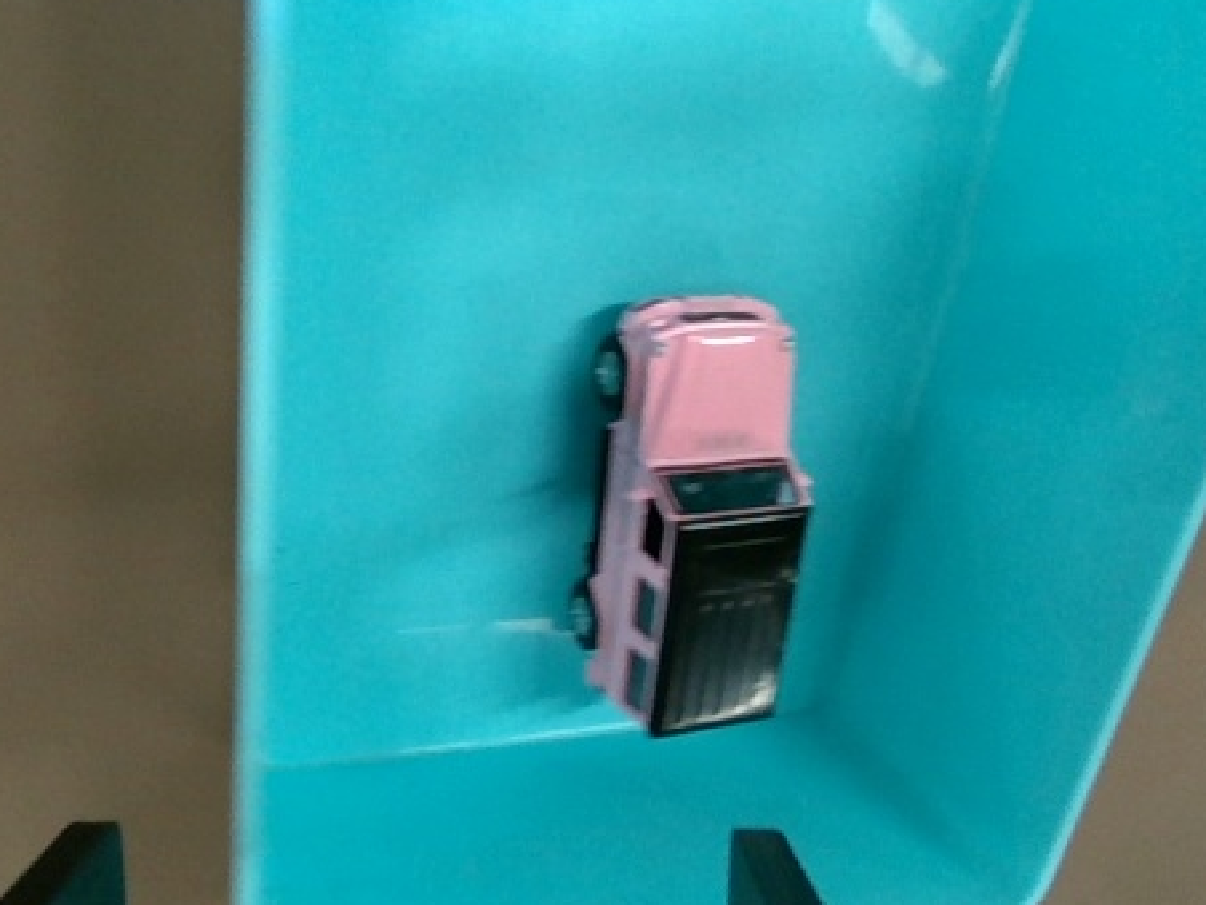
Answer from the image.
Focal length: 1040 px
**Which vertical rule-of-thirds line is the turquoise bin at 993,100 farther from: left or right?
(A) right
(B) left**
B

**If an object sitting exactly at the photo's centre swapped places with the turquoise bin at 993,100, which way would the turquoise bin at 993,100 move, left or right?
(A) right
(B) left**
B

